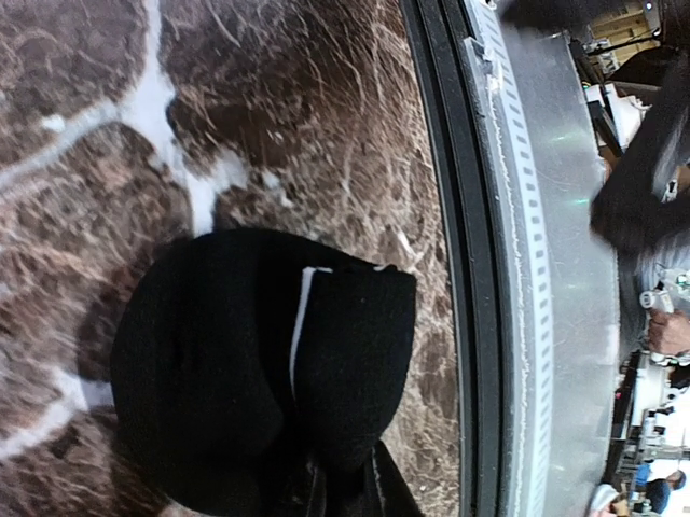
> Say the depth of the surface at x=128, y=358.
6.6 cm
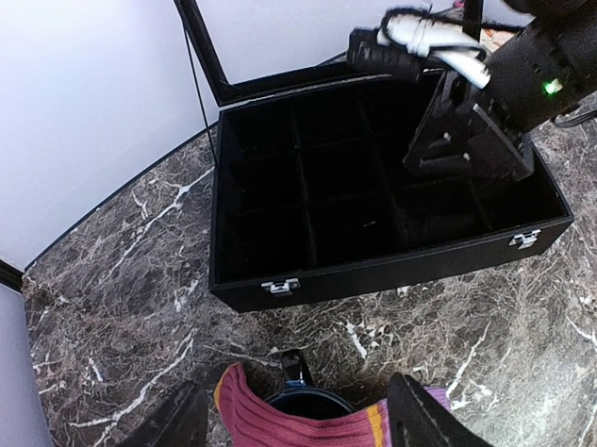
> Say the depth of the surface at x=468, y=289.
29.7 cm
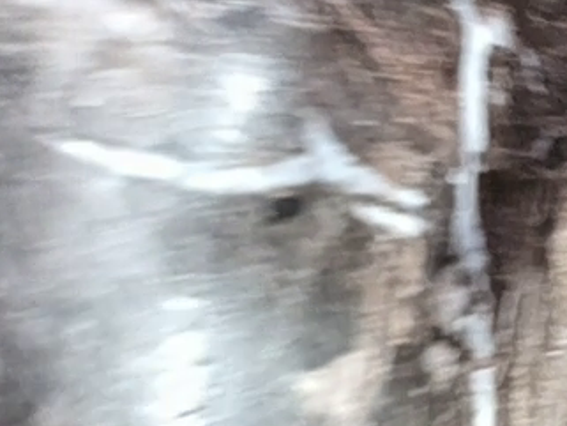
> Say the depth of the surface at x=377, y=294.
11.2 cm
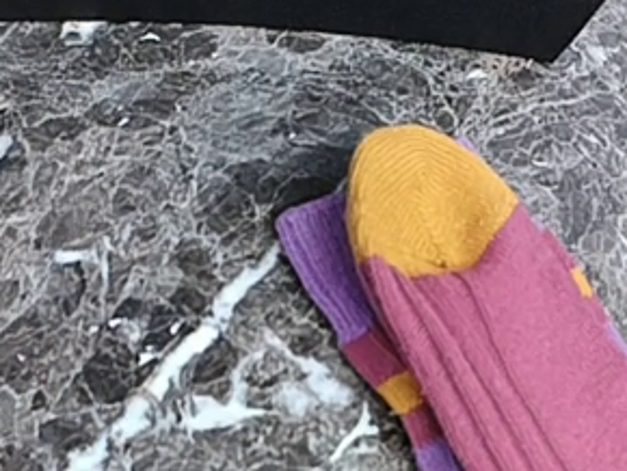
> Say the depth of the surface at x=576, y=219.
24.2 cm
